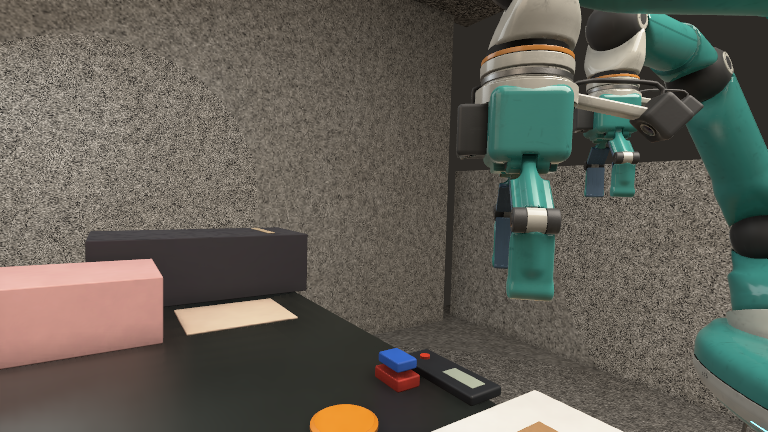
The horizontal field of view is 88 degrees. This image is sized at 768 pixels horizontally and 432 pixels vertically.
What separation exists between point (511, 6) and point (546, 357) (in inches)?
113.52

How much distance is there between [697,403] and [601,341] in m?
0.539

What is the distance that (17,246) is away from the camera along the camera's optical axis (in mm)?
1900

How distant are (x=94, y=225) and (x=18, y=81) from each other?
2.404 feet

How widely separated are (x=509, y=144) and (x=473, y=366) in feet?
8.353

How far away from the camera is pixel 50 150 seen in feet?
6.391

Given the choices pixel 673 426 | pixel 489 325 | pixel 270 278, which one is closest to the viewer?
pixel 270 278

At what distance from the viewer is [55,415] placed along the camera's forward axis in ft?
1.571

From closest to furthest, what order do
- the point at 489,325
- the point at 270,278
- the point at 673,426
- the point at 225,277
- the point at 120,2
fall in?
1. the point at 225,277
2. the point at 270,278
3. the point at 673,426
4. the point at 120,2
5. the point at 489,325

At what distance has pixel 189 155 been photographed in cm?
229.2

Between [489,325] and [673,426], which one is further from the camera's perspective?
[489,325]

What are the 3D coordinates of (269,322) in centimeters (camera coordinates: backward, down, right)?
(-83.8, 22.2, -23.9)

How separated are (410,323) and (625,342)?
1510 mm

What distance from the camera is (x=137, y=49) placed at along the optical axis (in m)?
2.123

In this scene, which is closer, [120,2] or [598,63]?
[598,63]

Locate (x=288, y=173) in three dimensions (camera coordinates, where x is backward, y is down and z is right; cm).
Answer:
(-262.6, -27.7, -62.3)

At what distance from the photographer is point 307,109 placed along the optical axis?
267.5cm

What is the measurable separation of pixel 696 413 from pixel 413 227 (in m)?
2.021

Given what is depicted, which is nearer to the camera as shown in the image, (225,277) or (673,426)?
(225,277)

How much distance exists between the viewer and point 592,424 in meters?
0.478

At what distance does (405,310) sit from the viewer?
127.61 inches

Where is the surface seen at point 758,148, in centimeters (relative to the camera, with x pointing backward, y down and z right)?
(-69.2, -11.6, 64.4)

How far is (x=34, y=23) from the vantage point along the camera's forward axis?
1889 mm
